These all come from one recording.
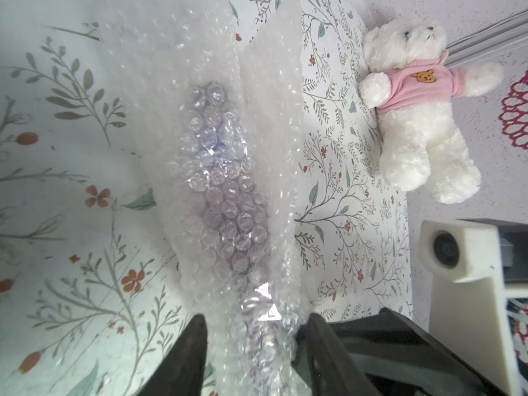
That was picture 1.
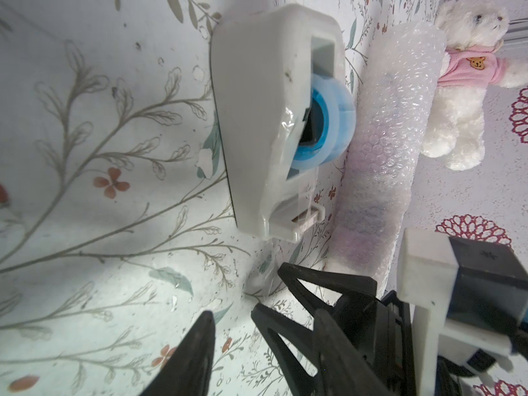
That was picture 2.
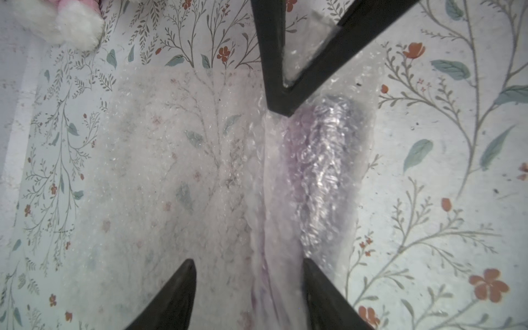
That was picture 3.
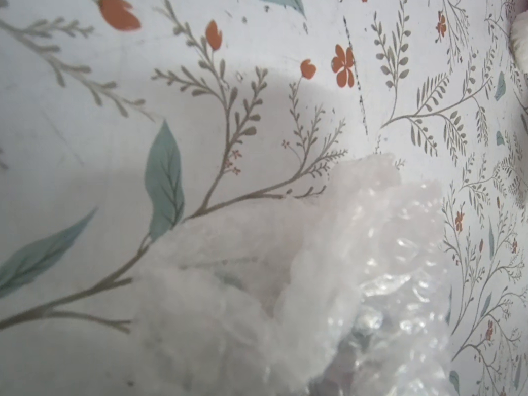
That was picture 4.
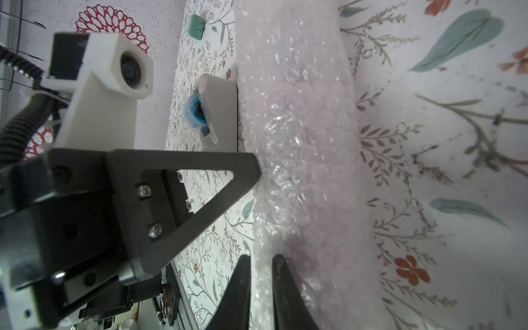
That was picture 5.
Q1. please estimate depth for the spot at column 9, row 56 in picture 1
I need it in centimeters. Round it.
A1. Roughly 10 cm

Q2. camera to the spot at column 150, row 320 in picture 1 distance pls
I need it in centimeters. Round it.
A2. Roughly 13 cm

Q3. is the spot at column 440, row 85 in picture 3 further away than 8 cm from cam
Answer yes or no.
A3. Yes

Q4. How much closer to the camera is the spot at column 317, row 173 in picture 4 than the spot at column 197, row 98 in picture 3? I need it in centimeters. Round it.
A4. 6 cm

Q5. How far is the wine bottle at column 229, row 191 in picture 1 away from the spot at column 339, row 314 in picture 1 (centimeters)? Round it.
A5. Roughly 24 cm

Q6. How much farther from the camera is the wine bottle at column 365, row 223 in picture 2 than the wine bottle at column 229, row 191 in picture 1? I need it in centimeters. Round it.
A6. 12 cm

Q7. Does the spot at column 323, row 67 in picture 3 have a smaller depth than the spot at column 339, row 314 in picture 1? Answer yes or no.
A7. Yes

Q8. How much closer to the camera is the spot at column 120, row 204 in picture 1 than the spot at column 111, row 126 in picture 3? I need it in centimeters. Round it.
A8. 11 cm

